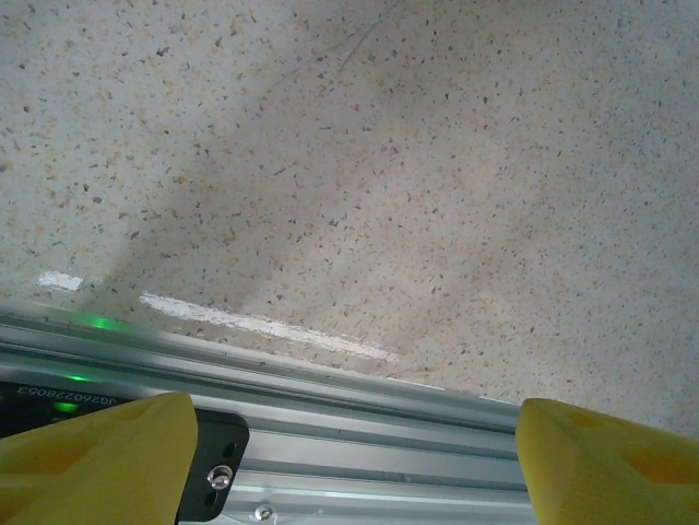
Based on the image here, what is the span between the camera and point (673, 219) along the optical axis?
35.2cm

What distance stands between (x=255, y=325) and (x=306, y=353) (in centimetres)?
3.9

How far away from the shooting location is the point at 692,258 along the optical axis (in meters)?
0.38

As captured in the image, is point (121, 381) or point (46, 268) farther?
point (121, 381)

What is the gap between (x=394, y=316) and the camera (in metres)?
0.28

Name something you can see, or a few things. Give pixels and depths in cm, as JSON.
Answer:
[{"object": "metal rail", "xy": [360, 432], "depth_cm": 29.8}]

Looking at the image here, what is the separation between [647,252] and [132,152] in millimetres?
386

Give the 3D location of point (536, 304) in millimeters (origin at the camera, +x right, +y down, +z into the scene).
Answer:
(143, 33, 324)

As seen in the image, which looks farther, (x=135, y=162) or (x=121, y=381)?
(x=121, y=381)

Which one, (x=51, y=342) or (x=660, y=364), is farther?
(x=660, y=364)

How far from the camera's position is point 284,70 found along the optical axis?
0.716 feet

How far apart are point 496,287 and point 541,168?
8.7 centimetres

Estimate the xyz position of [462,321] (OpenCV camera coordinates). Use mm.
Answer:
(80, 42, 303)

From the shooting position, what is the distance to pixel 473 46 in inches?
9.87

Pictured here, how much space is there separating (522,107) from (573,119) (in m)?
0.04

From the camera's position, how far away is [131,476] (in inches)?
2.73

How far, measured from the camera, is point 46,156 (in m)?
0.19

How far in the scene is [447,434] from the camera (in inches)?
12.89
